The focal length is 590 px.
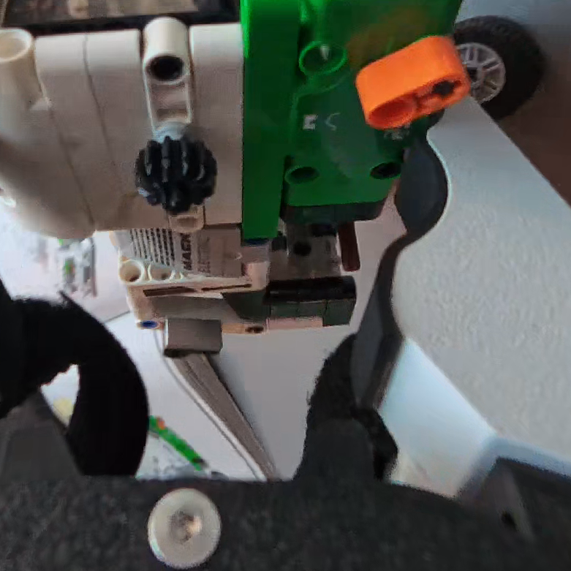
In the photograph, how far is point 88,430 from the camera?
0.09 metres

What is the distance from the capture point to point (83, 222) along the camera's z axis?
113mm

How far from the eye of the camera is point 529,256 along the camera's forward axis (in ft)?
0.29

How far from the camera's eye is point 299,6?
79mm

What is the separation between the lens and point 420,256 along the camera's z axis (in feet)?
0.28

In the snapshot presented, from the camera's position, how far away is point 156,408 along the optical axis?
1.174 ft

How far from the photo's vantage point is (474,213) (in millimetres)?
94

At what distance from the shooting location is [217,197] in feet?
0.36
